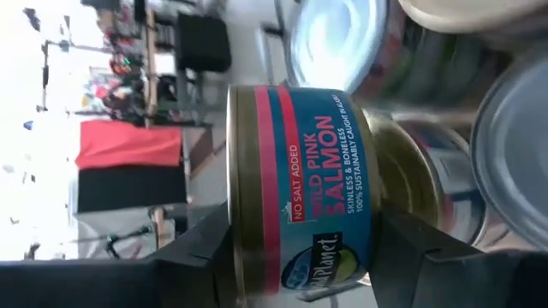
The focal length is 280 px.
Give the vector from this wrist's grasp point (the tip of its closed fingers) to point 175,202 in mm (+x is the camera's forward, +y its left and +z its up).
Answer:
(3812, 1436, -633)

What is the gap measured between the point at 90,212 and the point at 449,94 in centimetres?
407.6

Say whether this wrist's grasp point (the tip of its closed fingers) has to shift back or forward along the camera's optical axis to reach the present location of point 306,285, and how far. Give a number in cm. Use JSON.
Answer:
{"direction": "back", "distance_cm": 2.3}

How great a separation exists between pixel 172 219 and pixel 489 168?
8.776 ft

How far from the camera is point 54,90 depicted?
319.0 centimetres

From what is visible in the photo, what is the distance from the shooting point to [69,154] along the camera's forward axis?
3.26 m

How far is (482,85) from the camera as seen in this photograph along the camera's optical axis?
6.36 inches

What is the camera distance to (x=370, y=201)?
0.08 metres

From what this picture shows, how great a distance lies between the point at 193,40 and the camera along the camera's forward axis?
115.64 inches

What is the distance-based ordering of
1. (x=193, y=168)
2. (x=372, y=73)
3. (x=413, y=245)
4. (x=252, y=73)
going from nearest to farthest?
(x=413, y=245) < (x=372, y=73) < (x=252, y=73) < (x=193, y=168)

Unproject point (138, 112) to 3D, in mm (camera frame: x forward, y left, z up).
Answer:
(3247, 1617, 516)

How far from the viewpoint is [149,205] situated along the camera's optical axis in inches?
148.63

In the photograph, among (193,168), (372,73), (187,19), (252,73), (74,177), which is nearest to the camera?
(372,73)

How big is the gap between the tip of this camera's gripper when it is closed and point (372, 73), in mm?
77

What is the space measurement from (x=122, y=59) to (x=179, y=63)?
943mm

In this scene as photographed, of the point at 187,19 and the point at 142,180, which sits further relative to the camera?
the point at 142,180

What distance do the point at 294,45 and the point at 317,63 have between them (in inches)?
1.15

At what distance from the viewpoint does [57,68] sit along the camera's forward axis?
125.77 inches

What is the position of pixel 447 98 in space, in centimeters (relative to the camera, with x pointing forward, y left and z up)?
(16.0, -10.0, 3.4)

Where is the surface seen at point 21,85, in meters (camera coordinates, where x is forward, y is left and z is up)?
(3.094, 2.863, 0.804)

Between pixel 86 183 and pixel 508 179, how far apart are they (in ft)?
13.88

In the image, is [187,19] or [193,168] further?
[193,168]

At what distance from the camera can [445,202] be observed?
0.356 ft

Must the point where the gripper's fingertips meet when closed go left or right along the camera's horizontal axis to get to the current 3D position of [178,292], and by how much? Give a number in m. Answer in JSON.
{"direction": "left", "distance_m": 0.026}

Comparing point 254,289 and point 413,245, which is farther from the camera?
point 254,289

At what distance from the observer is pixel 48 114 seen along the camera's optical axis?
10.424 feet

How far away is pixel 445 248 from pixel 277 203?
1.63 inches
